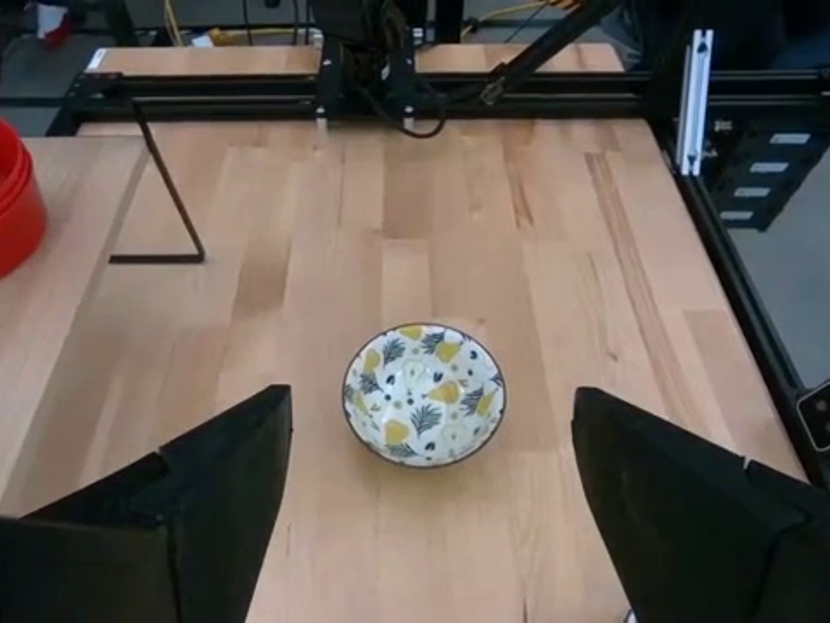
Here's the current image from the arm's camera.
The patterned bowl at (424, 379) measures 0.120m across.
